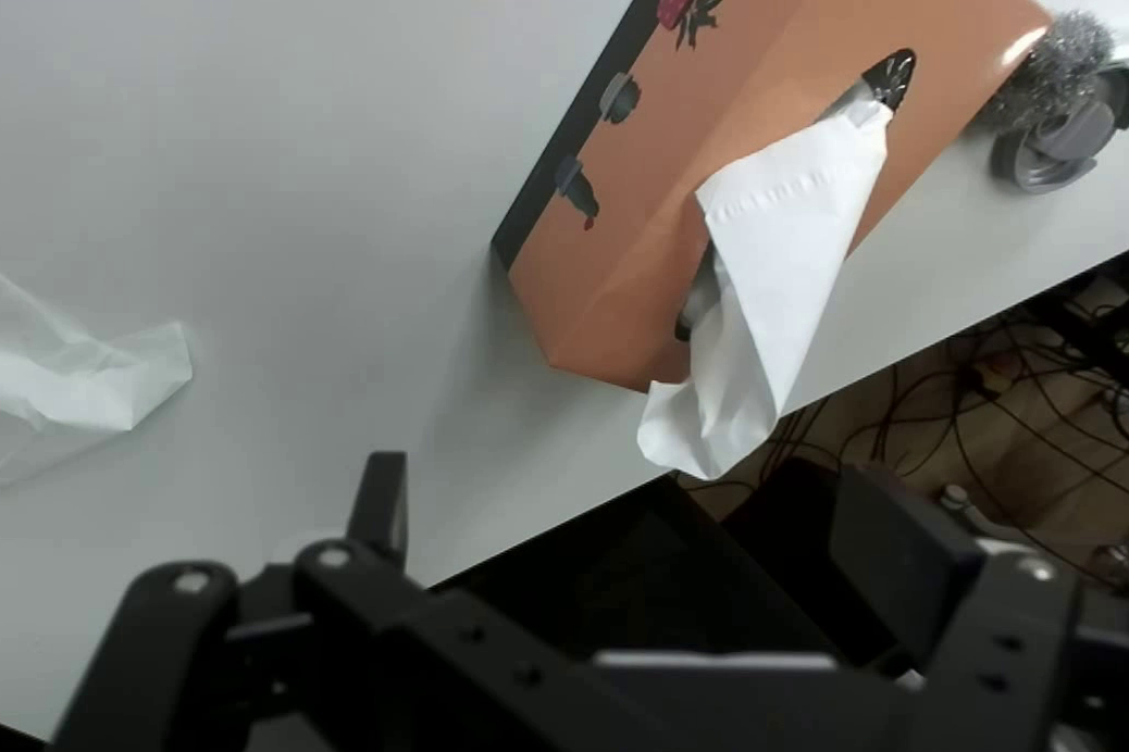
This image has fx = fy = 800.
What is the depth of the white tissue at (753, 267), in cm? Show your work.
Real size ≈ 14.9 cm
Opposite edges: (673, 469), (809, 128)
Size in the image = √((809 − 673)² + (469 − 128)²) = 367 px
Distance = focal length × real size / size in the image = 800 × 14.9 / 367 = 32.5 cm
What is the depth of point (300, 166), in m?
0.43
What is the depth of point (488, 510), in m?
0.67
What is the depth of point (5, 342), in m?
0.46
